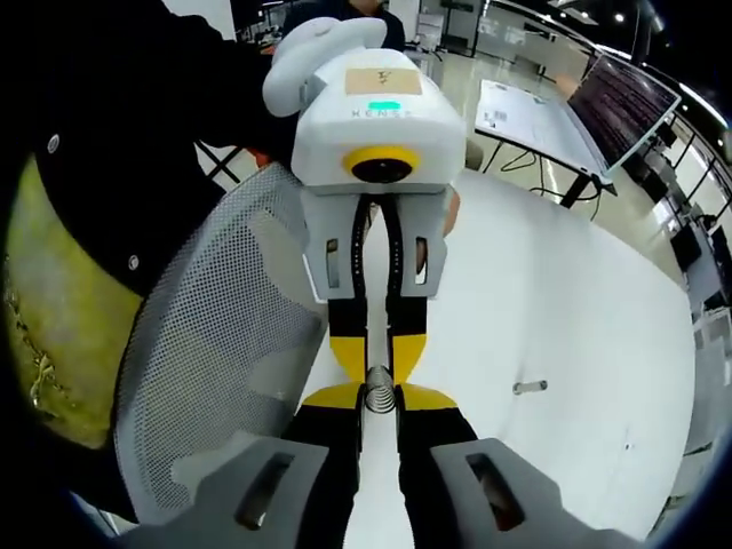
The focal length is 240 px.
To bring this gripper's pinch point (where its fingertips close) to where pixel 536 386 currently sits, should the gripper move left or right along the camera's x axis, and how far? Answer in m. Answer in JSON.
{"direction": "right", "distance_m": 0.172}

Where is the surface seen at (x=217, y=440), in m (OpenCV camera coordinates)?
(-0.185, 0.191, 0.190)

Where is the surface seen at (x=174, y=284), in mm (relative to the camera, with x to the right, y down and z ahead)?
(-172, 5, 154)

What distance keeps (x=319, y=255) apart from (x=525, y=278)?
322mm

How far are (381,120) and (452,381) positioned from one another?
0.27m

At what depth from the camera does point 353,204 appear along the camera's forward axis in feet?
0.41

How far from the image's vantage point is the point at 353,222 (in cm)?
12.8

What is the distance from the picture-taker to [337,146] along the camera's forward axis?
6.9 centimetres

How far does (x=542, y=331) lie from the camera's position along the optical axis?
0.923 feet

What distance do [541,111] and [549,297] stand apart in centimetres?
41.0

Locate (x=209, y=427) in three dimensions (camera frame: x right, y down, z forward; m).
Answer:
(-0.184, 0.165, 0.182)

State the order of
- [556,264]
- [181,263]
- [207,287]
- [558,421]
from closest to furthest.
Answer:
[181,263]
[207,287]
[558,421]
[556,264]

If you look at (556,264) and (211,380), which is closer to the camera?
(211,380)

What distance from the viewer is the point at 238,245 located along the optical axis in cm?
20.3

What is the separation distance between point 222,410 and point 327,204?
250 mm

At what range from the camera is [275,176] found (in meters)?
0.21

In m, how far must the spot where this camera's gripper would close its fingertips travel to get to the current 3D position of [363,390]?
0.02

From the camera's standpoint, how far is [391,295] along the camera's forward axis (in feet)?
0.46

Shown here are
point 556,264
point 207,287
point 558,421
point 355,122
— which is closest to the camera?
point 355,122

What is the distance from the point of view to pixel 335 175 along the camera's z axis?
0.301ft

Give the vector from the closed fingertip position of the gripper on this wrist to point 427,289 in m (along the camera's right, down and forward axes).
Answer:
(0.025, -0.055, 0.010)

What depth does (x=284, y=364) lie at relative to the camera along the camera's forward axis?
28.3 cm

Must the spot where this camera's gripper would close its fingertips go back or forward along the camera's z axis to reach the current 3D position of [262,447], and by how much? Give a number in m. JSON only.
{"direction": "back", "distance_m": 0.075}

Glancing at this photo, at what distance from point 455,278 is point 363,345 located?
22.1 centimetres

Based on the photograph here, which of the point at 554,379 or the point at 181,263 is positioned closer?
the point at 181,263

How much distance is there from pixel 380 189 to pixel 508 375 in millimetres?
275

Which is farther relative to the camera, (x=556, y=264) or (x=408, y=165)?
(x=556, y=264)
